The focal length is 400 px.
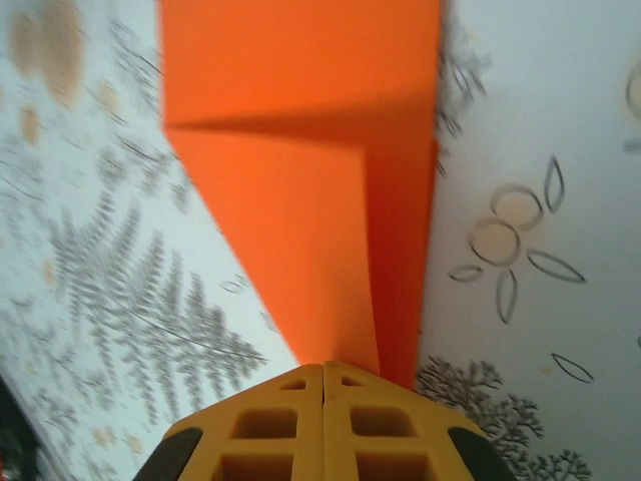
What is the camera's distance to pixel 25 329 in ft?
0.86

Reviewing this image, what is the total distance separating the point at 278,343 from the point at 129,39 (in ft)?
0.40

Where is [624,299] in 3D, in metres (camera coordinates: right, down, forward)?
(0.053, 0.010, 0.068)

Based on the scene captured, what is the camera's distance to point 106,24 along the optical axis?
0.15 m

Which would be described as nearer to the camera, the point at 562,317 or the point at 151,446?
the point at 562,317

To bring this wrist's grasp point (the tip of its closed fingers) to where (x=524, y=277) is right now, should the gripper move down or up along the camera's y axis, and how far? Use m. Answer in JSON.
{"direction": "up", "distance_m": 0.027}

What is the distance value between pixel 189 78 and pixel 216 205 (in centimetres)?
4.1

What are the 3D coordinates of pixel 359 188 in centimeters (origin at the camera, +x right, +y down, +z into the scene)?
(0.9, -1.2, 9.3)

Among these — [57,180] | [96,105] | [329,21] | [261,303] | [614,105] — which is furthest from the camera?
[57,180]

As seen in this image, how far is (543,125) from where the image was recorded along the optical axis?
71 mm

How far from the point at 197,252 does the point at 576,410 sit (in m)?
0.12

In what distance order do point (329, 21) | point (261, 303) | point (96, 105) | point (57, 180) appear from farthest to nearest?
point (57, 180) > point (96, 105) > point (261, 303) > point (329, 21)

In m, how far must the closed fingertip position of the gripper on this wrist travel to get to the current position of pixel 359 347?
0.01

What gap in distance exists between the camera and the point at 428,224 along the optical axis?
87 mm

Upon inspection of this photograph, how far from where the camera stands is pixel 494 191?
0.08m

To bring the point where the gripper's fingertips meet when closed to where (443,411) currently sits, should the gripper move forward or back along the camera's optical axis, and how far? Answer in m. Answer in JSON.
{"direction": "back", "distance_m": 0.024}

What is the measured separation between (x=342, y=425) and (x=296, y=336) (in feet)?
0.16

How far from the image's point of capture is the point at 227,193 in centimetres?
12.1

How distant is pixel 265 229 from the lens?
112 millimetres

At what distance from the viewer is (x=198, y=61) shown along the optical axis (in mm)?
120

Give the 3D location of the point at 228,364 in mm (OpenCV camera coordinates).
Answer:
(-32, 44, 138)

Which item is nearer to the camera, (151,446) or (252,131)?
(252,131)

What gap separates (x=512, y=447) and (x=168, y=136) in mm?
134

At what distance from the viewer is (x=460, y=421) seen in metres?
0.07

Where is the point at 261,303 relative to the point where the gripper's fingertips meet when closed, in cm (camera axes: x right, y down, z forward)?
(-1.9, -1.4, 2.9)

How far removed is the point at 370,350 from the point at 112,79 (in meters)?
0.14

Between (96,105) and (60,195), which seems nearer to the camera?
(96,105)
